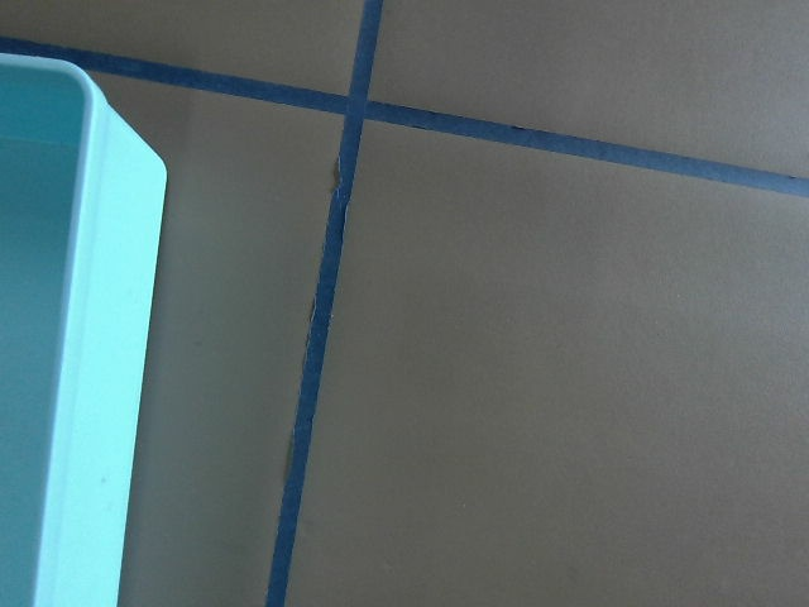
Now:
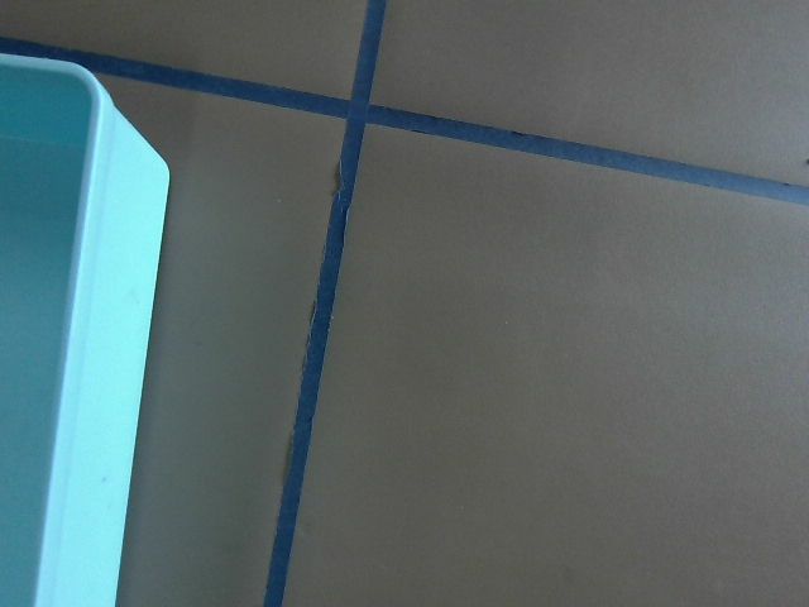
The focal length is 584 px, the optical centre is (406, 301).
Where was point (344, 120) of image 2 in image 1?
[342, 116]
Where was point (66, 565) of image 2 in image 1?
[65, 567]
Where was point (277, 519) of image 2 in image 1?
[278, 518]
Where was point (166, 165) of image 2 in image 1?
[162, 162]
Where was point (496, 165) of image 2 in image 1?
[496, 160]
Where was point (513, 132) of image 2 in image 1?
[513, 126]
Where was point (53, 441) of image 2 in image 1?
[50, 443]
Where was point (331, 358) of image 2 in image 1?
[331, 356]
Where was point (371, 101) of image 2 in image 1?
[369, 97]
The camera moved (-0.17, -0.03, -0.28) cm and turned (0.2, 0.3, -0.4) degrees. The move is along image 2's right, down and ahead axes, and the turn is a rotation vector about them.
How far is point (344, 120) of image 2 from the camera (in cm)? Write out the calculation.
Same point in image 1: (342, 116)
Lens distortion: small
Corrected for the turn = (342, 116) rotated by (-0.2, -0.3, 0.4) degrees = (340, 118)
Disparity in x = 340 - 344 = -4 px, too small to triangulate
Depth ≈ 31.9 cm
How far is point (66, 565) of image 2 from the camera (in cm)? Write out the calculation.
Same point in image 1: (65, 567)
Lens distortion: small
Corrected for the turn = (65, 567) rotated by (-0.2, -0.3, 0.4) degrees = (58, 568)
Disparity in x = 58 - 66 = -8 px, too small to triangulate
Depth ≈ 23.2 cm
